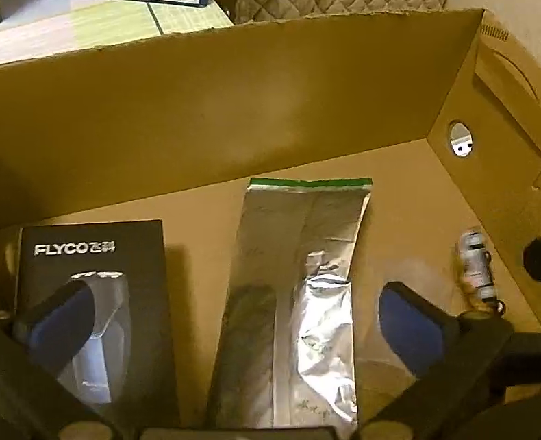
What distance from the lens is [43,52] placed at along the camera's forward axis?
394mm

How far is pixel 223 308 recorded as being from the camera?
0.296 meters

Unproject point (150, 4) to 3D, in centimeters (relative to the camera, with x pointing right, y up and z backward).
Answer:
(-11.4, 20.5, -44.9)

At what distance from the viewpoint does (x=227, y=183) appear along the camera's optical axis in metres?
0.345

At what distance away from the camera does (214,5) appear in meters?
0.461

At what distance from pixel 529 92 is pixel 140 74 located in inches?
8.96

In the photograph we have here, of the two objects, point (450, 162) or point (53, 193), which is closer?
point (53, 193)

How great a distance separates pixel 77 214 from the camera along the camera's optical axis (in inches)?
12.28

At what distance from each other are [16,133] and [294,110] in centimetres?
16.4

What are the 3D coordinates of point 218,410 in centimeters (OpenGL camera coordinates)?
(-2.5, -9.6, -24.4)

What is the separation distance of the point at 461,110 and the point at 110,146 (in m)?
0.244

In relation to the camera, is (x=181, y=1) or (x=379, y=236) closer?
(x=379, y=236)

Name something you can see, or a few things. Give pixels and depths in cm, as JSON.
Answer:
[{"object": "open brown cardboard box", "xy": [198, 92], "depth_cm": 26.7}, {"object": "long crinkled silver foil pouch", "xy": [300, 277], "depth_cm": 25.7}, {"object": "flat black FLYCO box", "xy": [116, 277], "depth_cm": 24.8}]

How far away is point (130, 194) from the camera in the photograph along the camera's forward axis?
31.8 centimetres

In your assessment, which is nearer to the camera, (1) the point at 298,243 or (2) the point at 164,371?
(2) the point at 164,371

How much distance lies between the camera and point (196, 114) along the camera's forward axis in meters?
0.280

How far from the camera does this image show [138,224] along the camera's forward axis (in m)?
0.267

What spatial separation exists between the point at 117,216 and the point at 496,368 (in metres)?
0.272
